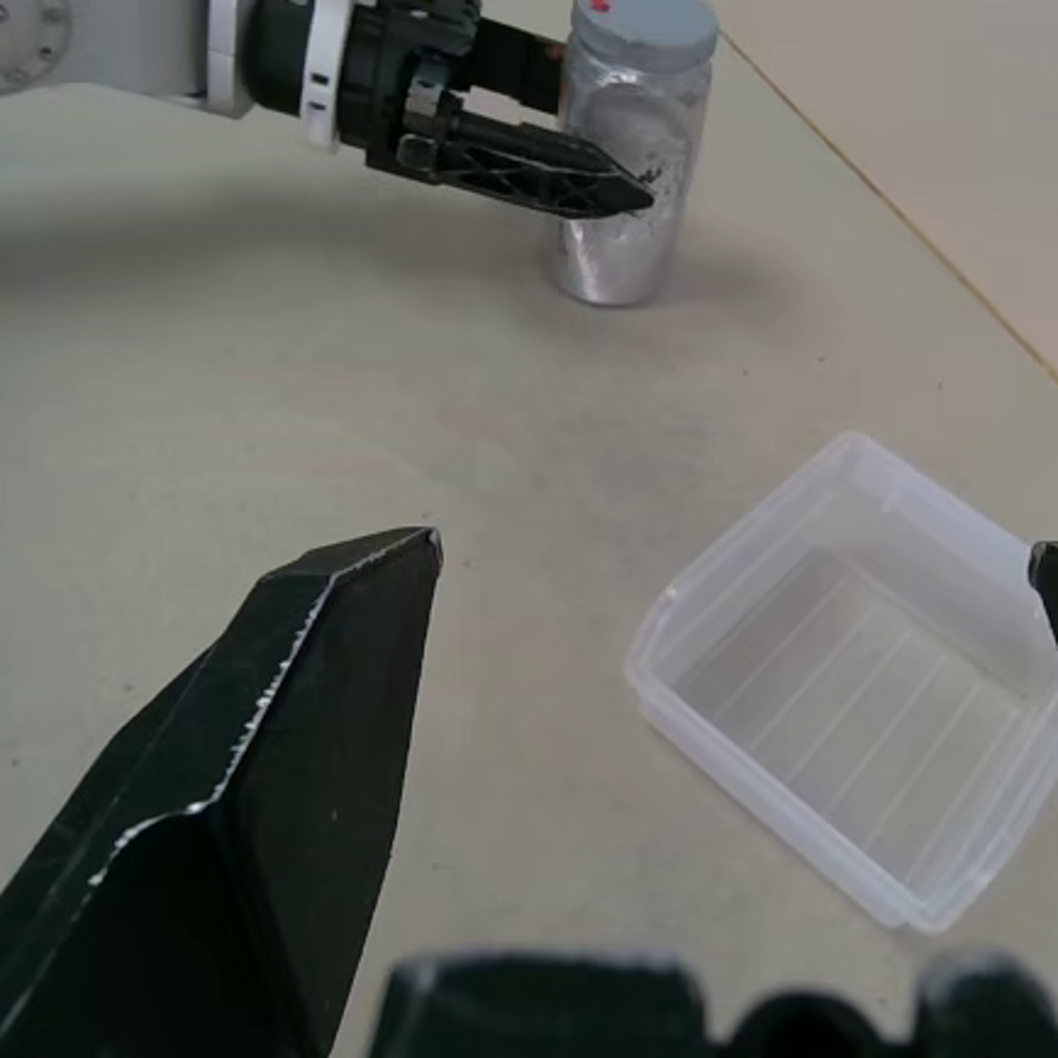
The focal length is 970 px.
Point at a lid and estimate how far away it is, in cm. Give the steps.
Location: (639, 23)
Opposite edges: (574, 23), (717, 23)
Span in the image = 717 - 574 = 143 px
Physical span ≈ 5.0 cm
Distance from the camera = focal length * physical span / span in the image = 970 * 5.0 / 143 = 33.9 cm
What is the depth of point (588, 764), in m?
0.276
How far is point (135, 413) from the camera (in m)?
0.326
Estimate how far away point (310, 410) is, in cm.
34.0
